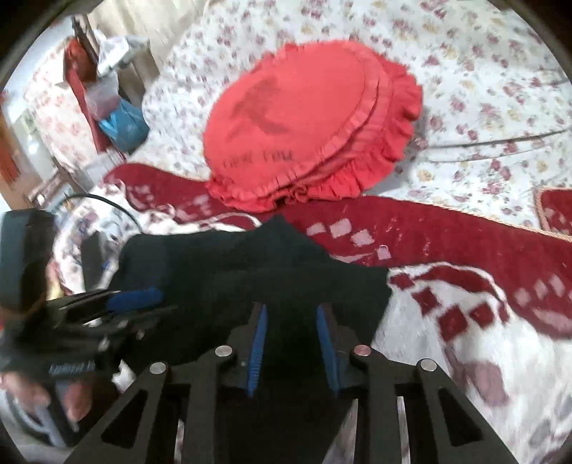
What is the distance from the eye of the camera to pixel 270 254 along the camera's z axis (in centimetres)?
20.3

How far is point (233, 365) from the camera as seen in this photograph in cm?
7.3

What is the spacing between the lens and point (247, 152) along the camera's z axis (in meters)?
0.303

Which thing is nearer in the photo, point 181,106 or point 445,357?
point 445,357

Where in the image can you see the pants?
[250,264]

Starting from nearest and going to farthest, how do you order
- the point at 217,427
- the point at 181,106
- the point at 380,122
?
the point at 217,427 → the point at 380,122 → the point at 181,106

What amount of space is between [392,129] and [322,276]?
0.757 feet

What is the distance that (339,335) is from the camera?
89 mm

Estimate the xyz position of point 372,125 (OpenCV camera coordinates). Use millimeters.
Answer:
(110, -166, 236)

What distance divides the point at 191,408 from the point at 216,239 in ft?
0.683

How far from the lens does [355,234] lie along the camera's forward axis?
0.702 ft

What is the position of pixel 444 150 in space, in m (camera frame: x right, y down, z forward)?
(0.259, -0.169, 0.265)

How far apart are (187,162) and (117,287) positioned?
0.436 metres

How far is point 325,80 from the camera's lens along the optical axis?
23.8 centimetres

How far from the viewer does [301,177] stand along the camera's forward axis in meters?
0.284

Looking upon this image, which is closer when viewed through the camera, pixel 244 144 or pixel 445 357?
pixel 445 357

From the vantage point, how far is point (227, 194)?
0.341 m

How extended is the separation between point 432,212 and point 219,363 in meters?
0.253
